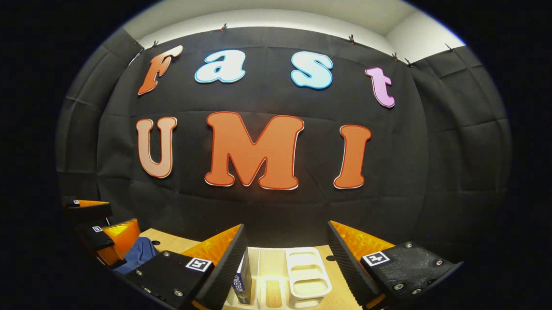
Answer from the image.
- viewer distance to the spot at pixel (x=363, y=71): 601 mm
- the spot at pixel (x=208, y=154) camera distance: 572 mm
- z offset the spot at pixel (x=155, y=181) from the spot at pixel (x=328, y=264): 79 mm
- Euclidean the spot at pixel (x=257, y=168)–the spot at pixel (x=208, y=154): 205 mm
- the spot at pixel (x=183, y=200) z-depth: 580 mm
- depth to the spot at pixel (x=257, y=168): 570 mm
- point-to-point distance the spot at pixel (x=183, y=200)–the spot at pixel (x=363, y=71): 1130 mm
